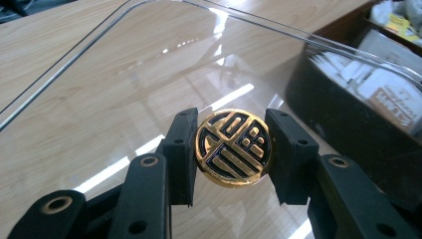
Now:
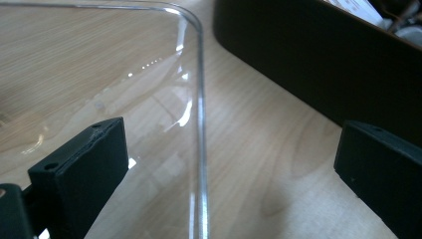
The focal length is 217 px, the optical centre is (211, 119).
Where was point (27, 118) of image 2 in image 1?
hidden
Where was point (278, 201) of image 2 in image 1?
out of view
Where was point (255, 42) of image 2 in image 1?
[323, 121]
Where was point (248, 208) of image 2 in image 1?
out of view
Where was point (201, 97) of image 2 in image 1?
hidden
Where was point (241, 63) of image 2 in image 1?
[308, 130]
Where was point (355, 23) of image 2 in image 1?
[406, 137]
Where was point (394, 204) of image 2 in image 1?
on the gripper
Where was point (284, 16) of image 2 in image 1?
[351, 115]
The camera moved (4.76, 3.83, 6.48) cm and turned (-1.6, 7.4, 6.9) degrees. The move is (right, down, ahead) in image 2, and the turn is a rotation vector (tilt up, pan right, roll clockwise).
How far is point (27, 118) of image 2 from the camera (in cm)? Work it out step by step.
Same point in image 1: hidden, so can't triangulate
Depth ≈ 13.4 cm
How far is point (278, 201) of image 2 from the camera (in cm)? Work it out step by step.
Same point in image 1: out of view, so can't triangulate
Depth ≈ 11.5 cm
